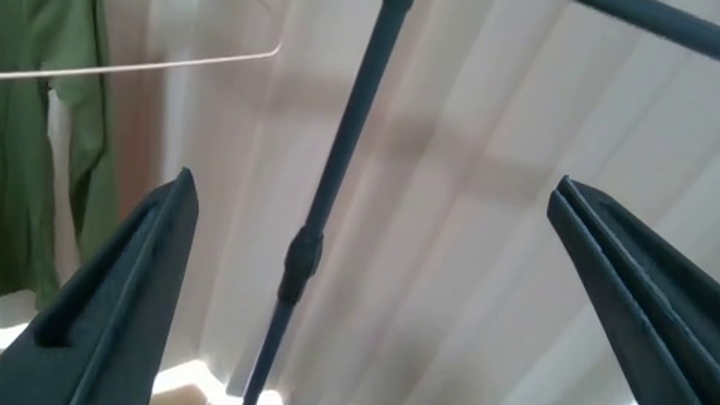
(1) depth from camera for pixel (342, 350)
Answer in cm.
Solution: approximately 100.6 centimeters
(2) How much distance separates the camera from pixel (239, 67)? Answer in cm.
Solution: approximately 63.2 centimeters
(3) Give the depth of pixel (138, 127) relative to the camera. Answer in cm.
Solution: approximately 70.5 centimeters
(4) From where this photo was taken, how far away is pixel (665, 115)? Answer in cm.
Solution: approximately 62.5 centimeters
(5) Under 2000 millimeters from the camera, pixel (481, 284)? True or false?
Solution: true
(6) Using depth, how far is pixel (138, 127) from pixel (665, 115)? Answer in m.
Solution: approximately 0.717 meters
